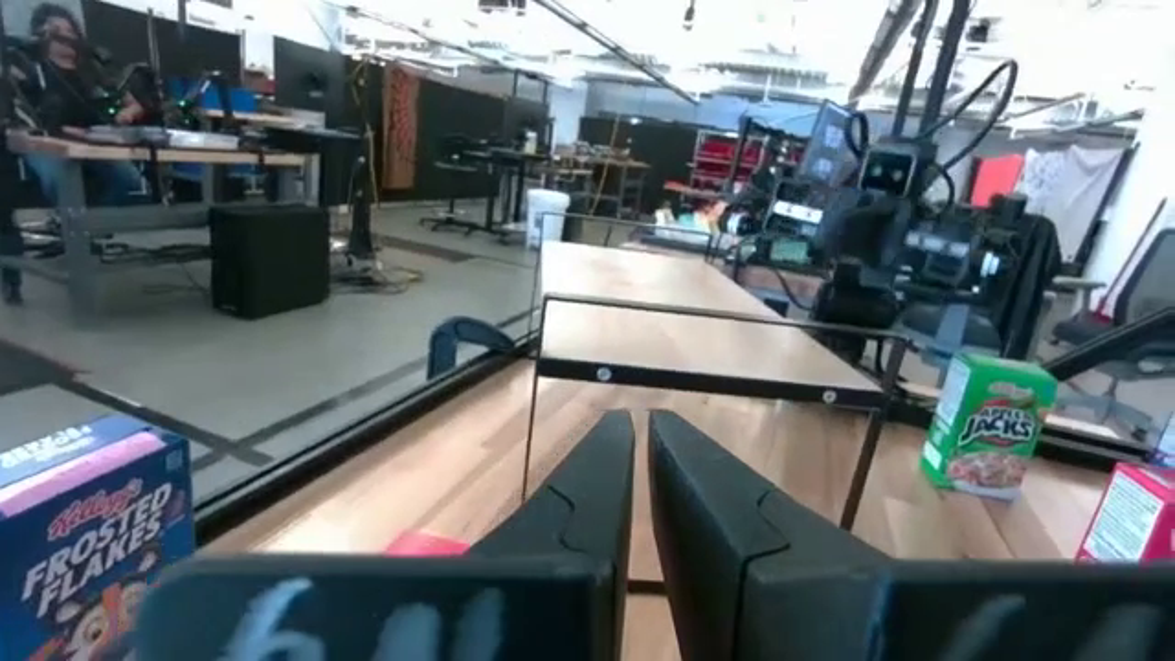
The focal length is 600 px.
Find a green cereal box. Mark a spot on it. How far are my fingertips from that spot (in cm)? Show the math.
Where the fingertips would meet: pixel (647, 439), depth ≈ 11.0 cm
Green cereal box: pixel (997, 397), depth ≈ 52.9 cm
Forward = object depth - fingertip depth = 52.9 - 11.0 = 41.9 cm
Right of the fingertips ≈ 35.4 cm
Down from the fingertips ≈ 3.6 cm
Straight-line distance = √(forward² + right² + down²) = √(41.9² + 35.4² + 3.6²) = 55.0 cm
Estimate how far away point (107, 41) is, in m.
3.45
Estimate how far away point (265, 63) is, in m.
4.35
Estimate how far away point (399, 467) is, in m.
0.46
